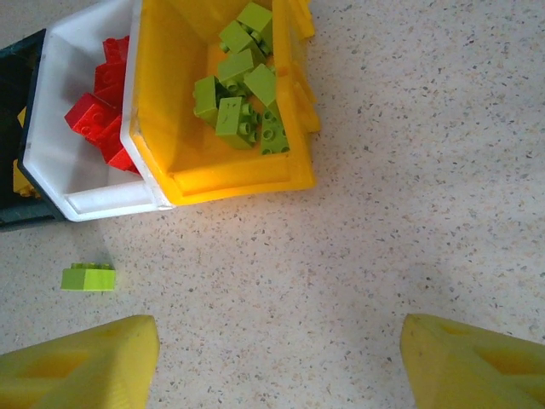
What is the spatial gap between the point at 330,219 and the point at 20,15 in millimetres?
589

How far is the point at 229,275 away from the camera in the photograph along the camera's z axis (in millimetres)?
269

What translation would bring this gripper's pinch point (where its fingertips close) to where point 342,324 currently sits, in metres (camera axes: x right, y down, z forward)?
(0.045, 0.044, 0.133)

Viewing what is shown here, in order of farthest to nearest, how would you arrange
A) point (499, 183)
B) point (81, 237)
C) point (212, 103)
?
point (81, 237) > point (212, 103) > point (499, 183)

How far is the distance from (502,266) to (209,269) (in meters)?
0.208

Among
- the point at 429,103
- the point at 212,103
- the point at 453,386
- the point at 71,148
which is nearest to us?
the point at 453,386

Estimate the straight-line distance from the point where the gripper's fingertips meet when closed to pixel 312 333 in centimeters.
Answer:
15.2

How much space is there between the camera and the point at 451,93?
0.755 ft

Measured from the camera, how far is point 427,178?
0.225 metres

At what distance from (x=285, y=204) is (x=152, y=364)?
0.183 meters

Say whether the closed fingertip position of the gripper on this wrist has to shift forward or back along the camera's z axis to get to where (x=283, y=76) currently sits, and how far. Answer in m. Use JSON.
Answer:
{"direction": "forward", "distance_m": 0.102}

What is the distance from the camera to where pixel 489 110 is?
21.8 cm

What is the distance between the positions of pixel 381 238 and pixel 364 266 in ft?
0.075

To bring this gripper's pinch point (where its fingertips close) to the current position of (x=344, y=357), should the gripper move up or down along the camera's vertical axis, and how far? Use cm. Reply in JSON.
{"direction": "down", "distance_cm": 6.5}

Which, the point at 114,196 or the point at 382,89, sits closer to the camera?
the point at 382,89

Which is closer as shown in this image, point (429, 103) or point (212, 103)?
point (429, 103)

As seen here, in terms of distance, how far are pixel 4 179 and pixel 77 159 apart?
0.400 ft

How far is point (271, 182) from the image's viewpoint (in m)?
0.233

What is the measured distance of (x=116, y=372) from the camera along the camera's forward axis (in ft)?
0.231

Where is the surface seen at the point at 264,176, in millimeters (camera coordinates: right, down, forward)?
(-7, -22, 232)

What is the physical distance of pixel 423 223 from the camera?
219 millimetres

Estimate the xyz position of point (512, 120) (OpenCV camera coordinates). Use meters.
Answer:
(0.153, -0.056, 0.212)

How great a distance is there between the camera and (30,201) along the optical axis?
1.072 ft

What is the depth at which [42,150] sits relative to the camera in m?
0.287

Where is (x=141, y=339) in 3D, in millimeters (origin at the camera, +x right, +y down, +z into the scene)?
(-33, 33, 83)

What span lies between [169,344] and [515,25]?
0.349 m

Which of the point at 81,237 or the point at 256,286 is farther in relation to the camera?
the point at 81,237
